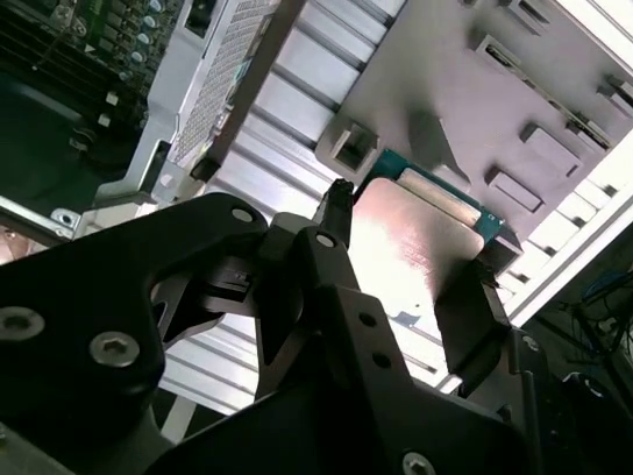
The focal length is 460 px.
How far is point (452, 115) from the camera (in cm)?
39.2
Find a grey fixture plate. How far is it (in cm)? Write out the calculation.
Position in the image: (433, 66)
Edges: (380, 46), (584, 177)
Size in pixels = sqrt((584 - 380)**2 + (177 - 46)**2) = 242 px
Real size ~ 21.4 cm
Distance = focal length * real size / size in pixels = 460 * 21.4 / 242 = 40.7 cm
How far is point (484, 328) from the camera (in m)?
0.129
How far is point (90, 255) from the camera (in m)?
0.075
